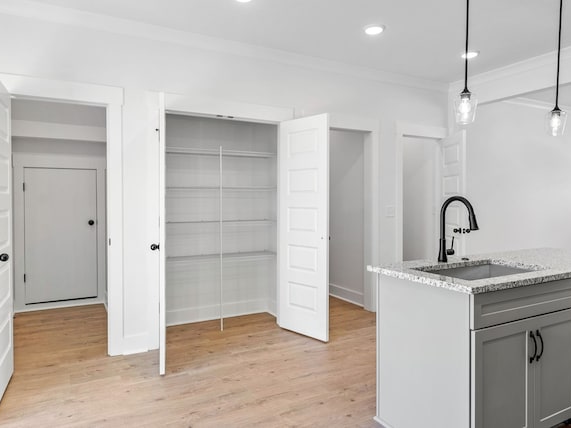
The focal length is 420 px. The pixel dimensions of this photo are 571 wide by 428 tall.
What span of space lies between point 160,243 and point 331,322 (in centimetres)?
222

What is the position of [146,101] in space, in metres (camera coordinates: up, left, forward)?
(0.96, 1.19, 3.54)

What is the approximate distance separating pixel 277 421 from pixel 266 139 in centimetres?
305

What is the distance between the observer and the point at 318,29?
3621 millimetres

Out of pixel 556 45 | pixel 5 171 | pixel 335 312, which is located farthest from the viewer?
pixel 335 312

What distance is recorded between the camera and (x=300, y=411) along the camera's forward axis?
2519 millimetres

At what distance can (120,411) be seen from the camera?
8.25 feet

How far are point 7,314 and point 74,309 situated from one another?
2142 mm

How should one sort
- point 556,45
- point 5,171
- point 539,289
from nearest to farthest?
point 539,289 < point 5,171 < point 556,45

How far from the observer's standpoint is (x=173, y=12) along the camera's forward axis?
10.7 ft

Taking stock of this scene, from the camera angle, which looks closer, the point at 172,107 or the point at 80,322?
the point at 172,107

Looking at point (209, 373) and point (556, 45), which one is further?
point (556, 45)

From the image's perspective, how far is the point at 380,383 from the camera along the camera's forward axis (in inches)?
91.4

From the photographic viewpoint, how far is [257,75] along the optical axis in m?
4.08

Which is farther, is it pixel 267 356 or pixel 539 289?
pixel 267 356

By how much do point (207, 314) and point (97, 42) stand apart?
2.80m

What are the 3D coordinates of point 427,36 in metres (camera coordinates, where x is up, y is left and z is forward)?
(1.60, -1.28, 3.77)

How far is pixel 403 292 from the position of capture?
215 centimetres

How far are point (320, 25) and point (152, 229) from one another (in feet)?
7.43

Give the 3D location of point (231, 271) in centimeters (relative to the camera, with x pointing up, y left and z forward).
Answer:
(-64, 60, 460)

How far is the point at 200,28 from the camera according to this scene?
11.7 ft

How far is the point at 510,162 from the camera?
603 cm

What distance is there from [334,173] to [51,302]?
386 centimetres
